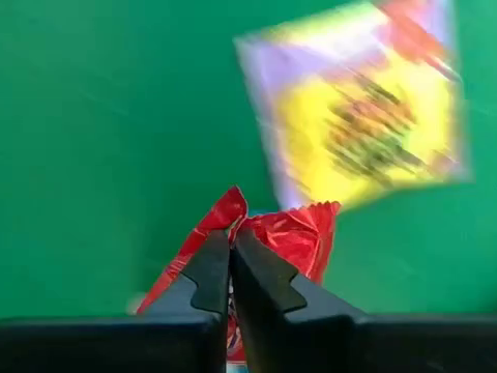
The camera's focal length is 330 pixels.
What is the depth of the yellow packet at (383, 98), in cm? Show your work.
Real span ≈ 8.9 cm
Edge pixels: (260, 129), (459, 79)
Span in the image = √((459 - 260)² + (129 - 79)²) = 205 px
Distance = focal length · real span / span in the image = 330 · 8.9 / 205 = 14.3 cm
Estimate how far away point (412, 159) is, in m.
0.149
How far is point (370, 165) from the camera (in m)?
0.148
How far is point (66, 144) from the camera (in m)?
0.138
